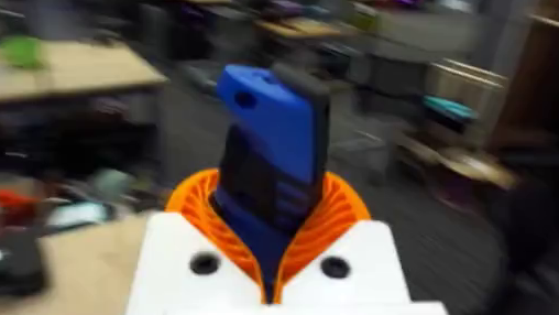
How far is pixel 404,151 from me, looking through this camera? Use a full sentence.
The distance between the lens and pixel 404,151 is 341.9cm.

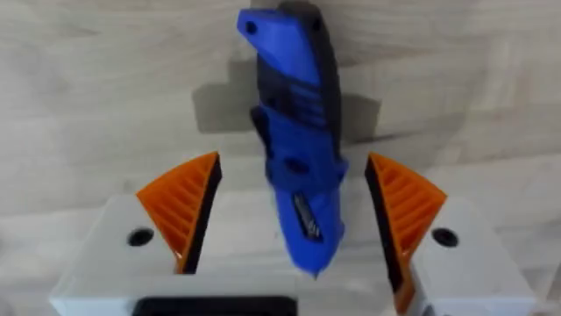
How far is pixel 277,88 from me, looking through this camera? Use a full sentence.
The distance between the lens and pixel 277,88 is 19.2cm.

